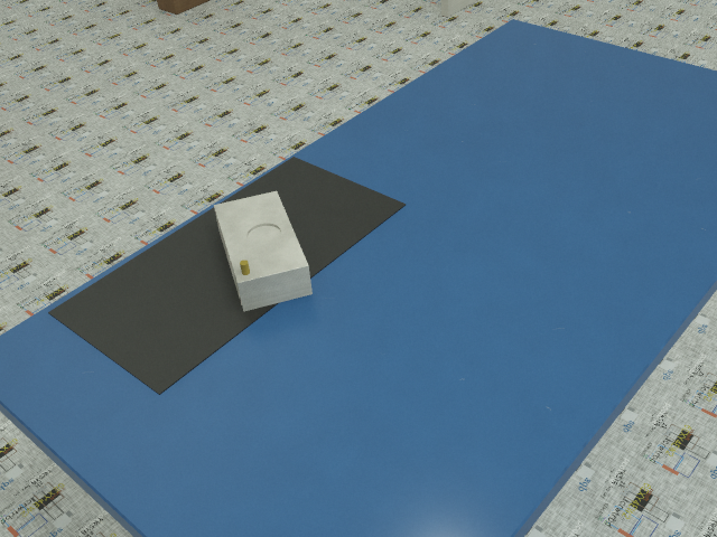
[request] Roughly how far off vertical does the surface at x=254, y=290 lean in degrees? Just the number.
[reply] 0
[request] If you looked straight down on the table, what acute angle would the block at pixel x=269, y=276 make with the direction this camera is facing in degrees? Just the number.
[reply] 14
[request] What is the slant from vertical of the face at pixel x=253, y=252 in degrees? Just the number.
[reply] 90
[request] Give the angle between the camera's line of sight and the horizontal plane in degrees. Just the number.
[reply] 40
